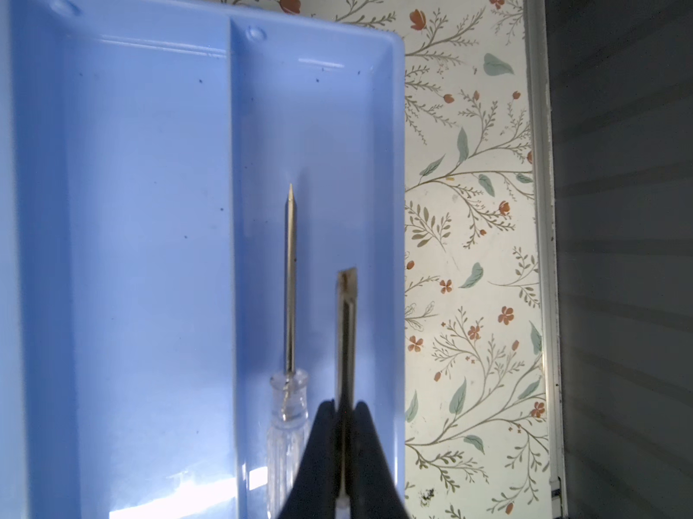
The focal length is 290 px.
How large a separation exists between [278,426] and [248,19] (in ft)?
0.452

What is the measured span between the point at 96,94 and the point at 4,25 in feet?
0.078

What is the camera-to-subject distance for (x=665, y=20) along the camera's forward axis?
225 millimetres

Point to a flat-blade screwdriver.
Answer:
(346,323)

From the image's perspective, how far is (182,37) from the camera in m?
0.102

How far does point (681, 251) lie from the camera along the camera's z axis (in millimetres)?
232

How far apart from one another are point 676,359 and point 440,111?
0.898ft

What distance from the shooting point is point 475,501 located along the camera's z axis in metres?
0.277

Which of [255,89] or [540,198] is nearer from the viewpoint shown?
[255,89]

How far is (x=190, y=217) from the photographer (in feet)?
0.366

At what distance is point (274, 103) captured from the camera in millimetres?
116

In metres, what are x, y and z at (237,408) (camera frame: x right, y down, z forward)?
(-0.043, 0.054, 0.115)

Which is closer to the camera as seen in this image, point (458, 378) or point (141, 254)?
point (141, 254)

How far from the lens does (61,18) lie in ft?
0.294

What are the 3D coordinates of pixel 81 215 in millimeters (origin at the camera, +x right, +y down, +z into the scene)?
(-93, -15, 102)

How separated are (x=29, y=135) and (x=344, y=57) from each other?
107mm

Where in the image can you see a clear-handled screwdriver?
(289,292)

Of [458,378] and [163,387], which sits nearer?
[163,387]

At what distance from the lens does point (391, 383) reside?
11.5cm
